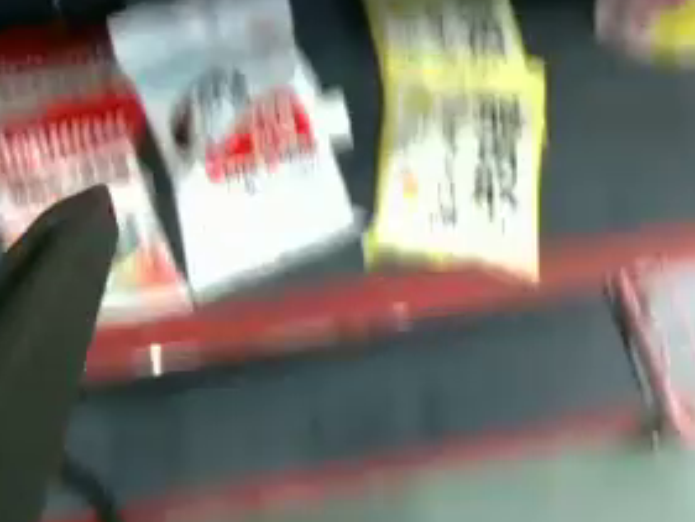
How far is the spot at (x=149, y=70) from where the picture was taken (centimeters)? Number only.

62

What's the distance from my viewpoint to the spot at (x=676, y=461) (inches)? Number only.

44

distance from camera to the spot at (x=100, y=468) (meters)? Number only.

0.93

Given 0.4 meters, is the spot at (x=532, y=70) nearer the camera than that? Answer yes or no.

no

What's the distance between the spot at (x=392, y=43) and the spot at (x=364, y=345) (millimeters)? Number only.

437

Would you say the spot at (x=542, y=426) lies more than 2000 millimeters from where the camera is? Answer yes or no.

no

